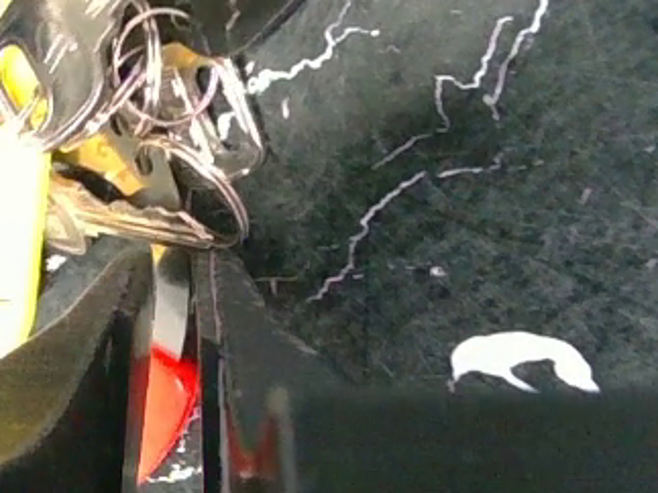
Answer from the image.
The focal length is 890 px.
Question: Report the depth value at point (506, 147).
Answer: around 121 mm

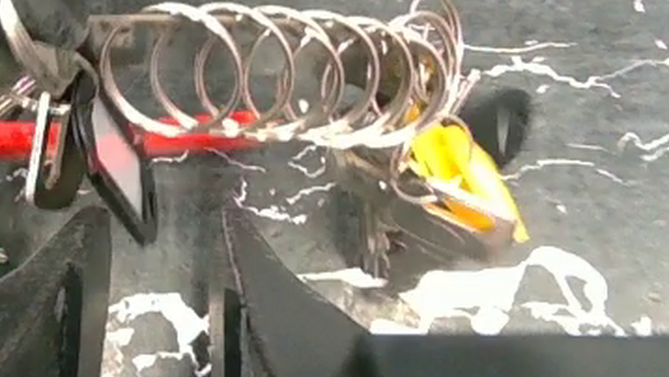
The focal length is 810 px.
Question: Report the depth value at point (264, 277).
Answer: around 106 mm

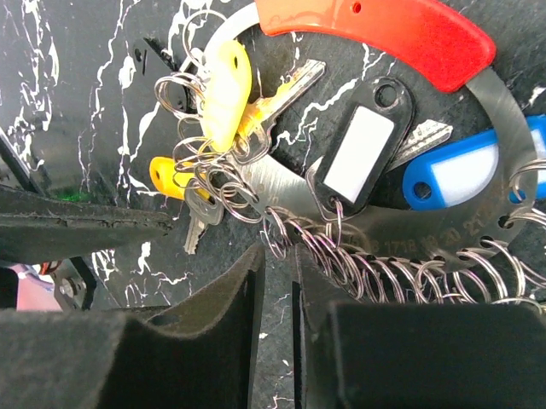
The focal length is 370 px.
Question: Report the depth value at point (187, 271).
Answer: around 225 mm

